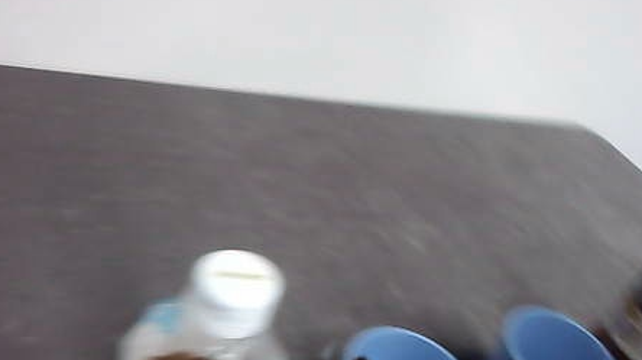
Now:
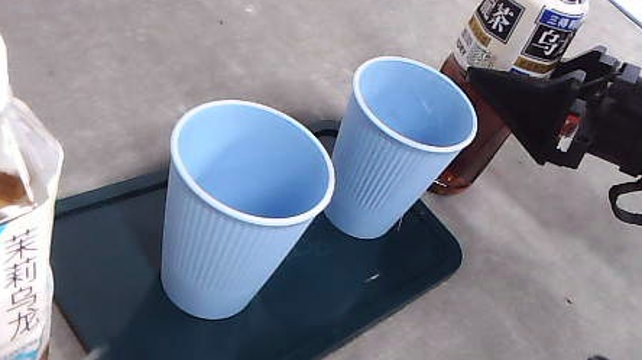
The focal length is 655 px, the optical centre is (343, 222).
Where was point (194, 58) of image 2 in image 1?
[364, 280]
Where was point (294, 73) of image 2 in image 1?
[447, 305]
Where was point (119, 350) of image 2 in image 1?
out of view
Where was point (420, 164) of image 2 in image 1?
out of view
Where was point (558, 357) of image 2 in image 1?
out of view
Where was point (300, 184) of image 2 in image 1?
out of view
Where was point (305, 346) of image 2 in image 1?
out of view
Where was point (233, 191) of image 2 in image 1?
out of view
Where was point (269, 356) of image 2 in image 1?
out of view
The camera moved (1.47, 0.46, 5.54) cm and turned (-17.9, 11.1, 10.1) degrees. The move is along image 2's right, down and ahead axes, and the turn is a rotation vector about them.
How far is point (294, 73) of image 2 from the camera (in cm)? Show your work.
Same point in image 1: (447, 305)
Lens distortion: small
Corrected for the turn = (447, 305) rotated by (17.9, -11.1, -10.1) degrees = (314, 91)
Shift in x = 314 - 294 = 20 px
Pixels from centre = 314 - 343 = -29 px
Depth = (focal length · move right - pixels from centre · move ahead) / shift = (655 · 1.47 - (-29) · 5.54) / 20 = (962.85 - (-160.66)) / 20 = 1123.51 / 20 = 56.2 cm
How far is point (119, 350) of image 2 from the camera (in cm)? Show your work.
Same point in image 1: out of view, so can't triangulate
Depth by eye ≈ 34.8 cm
